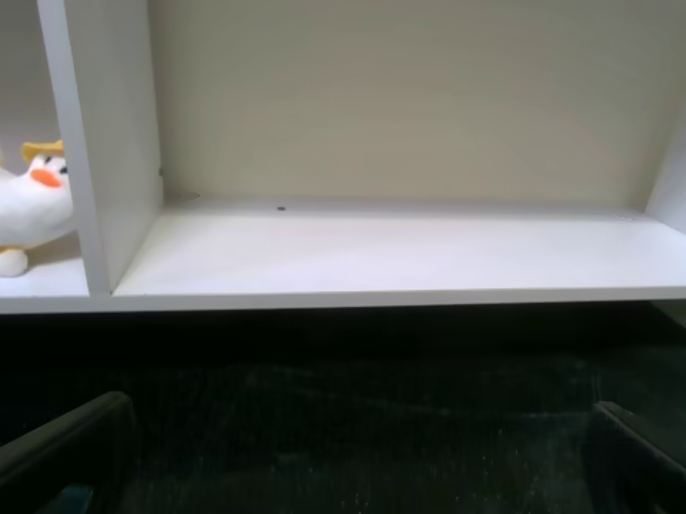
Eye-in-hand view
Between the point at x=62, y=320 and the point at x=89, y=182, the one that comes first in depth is the point at x=89, y=182.
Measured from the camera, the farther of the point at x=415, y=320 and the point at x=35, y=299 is the point at x=415, y=320.
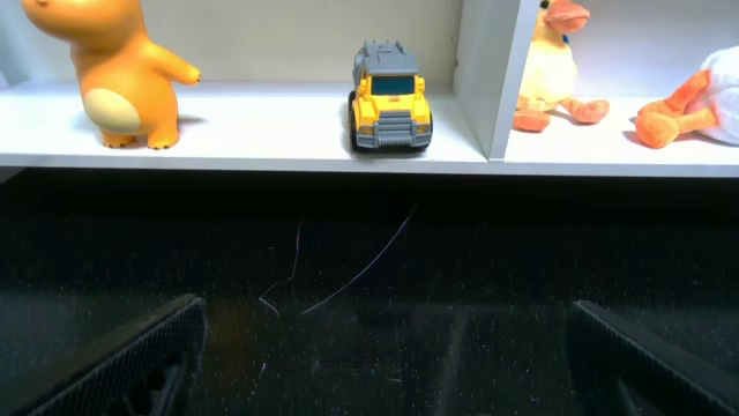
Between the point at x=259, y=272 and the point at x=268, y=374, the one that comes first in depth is the point at x=268, y=374.
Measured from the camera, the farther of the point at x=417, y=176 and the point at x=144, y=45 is the point at x=417, y=176.
